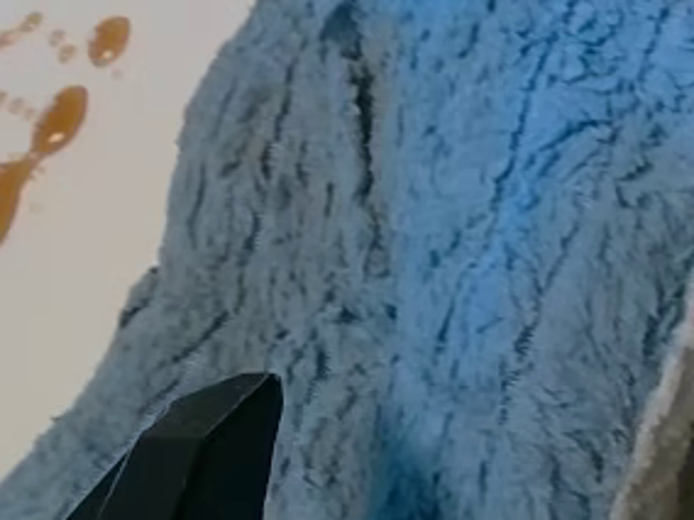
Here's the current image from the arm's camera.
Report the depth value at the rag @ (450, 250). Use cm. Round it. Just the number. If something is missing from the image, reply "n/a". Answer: 13
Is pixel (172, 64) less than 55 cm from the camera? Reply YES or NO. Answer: YES.
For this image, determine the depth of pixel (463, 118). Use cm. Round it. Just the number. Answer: 14
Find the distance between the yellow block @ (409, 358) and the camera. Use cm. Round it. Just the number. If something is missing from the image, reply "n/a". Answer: n/a
